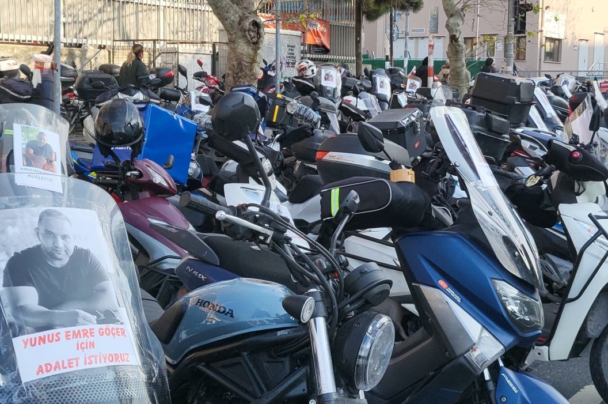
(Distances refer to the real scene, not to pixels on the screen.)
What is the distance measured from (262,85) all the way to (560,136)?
17.2 ft

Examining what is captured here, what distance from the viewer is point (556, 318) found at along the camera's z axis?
414cm

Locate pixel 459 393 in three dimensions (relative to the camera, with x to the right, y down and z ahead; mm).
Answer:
(572, 707, 3130)

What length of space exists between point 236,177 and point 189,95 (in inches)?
166

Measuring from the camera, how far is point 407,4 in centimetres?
2365

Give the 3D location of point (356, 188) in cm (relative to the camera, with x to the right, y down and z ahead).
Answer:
(20, -5, 324)

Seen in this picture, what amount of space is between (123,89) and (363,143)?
6.06 metres

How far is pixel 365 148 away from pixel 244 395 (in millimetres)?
1278

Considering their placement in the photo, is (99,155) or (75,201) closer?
(75,201)

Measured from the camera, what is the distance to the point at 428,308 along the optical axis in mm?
3274

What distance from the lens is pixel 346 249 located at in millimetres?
4320

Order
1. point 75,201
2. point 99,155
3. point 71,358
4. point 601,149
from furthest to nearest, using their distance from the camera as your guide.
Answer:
point 99,155
point 601,149
point 75,201
point 71,358

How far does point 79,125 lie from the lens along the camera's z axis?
10.8 metres

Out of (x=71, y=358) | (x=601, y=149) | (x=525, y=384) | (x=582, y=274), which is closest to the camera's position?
(x=71, y=358)

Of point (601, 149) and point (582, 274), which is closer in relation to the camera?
point (582, 274)

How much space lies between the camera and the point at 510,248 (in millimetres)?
3298

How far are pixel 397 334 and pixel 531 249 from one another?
734 millimetres

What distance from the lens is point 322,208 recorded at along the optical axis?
291cm

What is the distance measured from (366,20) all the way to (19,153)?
82.2ft

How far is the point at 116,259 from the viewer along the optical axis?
2.17 m

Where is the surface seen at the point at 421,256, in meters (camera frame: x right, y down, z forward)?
(0.47, 0.22, 3.40)

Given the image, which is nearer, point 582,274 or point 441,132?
point 441,132

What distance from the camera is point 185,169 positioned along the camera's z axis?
22.8ft
